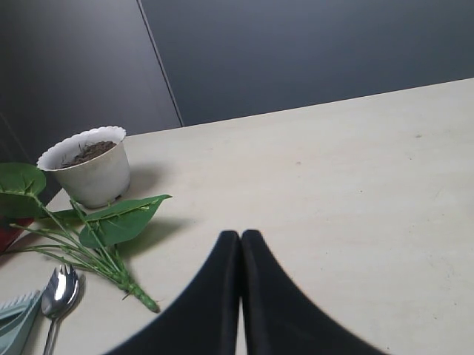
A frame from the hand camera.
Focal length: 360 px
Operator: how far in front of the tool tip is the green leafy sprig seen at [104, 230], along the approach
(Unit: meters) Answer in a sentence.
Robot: The along-axis distance from the fingertips to the green leafy sprig seen at [104, 230] works out to 0.29 meters.
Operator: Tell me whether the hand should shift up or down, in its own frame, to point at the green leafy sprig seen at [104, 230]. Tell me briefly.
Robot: Shift down.
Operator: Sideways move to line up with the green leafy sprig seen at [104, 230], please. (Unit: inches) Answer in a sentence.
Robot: The lateral offset of the green leafy sprig seen at [104, 230] from the gripper fingertips is 6 inches left.
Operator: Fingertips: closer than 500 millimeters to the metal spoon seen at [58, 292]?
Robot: yes
